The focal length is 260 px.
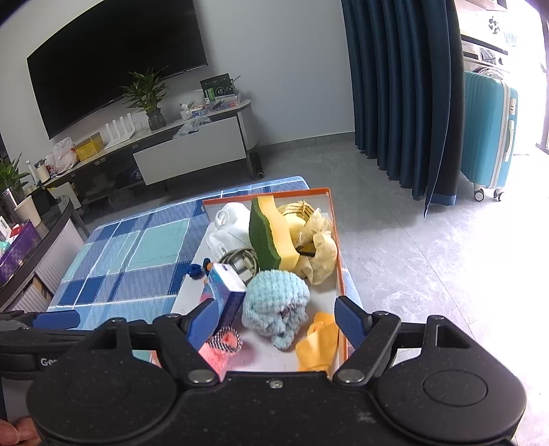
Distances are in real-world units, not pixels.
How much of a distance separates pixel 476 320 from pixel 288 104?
5.386ft

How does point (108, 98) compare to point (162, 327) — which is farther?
point (108, 98)

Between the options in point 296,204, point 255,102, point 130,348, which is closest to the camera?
point 130,348

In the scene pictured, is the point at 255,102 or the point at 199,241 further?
the point at 255,102

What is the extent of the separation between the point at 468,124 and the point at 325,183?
849 millimetres

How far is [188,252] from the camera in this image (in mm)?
433

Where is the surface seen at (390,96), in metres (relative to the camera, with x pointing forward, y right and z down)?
(1.011, 0.551, -0.699)

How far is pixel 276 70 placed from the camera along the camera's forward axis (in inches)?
55.82

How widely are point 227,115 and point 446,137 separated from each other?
108.1 cm

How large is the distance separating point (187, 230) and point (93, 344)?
44.7cm

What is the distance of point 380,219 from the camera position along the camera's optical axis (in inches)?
41.13

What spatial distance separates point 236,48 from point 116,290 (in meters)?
1.596

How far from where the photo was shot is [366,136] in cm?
143.2

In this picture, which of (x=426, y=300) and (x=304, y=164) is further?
(x=304, y=164)

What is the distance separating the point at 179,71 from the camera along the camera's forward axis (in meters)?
1.270

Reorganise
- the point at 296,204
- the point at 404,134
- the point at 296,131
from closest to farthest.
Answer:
the point at 296,204 < the point at 404,134 < the point at 296,131

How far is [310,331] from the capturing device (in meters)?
0.251

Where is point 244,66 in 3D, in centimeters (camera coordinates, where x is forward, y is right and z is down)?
(137.9, -20.9, -112.8)

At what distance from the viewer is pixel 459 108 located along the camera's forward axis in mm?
707

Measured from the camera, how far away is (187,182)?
1.676 meters

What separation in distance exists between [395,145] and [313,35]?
0.931 metres

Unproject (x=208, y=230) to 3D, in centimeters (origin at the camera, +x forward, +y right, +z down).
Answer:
(46.8, -12.7, -1.8)

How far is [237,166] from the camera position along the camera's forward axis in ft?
5.571
